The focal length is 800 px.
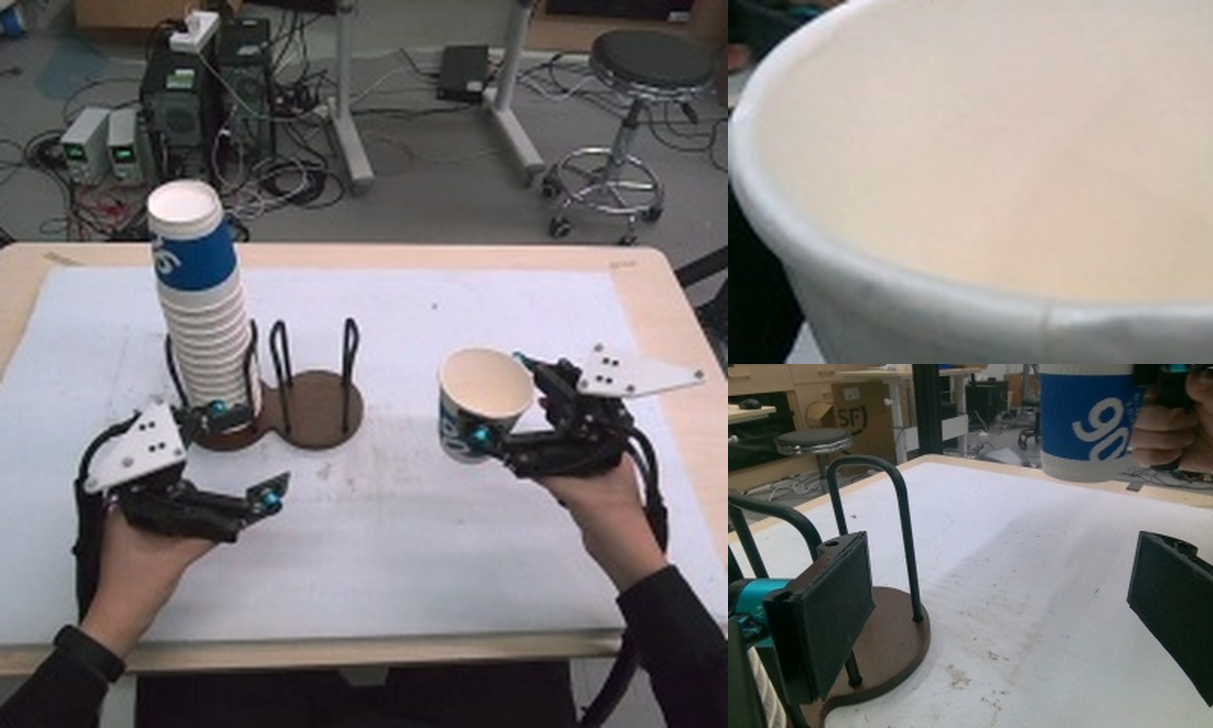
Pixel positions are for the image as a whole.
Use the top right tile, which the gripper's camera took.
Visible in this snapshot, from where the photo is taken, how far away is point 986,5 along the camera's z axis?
0.10 meters

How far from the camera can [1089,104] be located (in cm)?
10.3

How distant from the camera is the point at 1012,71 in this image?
0.10m

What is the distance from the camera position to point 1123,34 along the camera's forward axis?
101 millimetres

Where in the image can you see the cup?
(1145, 296)

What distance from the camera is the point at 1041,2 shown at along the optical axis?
3.97 inches

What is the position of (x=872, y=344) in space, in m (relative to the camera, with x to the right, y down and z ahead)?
(-0.007, 0.012, 0.062)

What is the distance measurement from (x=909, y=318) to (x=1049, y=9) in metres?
0.06

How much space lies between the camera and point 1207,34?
9.8 cm

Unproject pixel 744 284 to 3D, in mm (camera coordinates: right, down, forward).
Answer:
(-23, 11, 84)

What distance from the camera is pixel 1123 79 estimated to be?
102 mm

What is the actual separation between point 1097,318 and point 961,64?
5.3 cm

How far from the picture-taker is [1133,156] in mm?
106
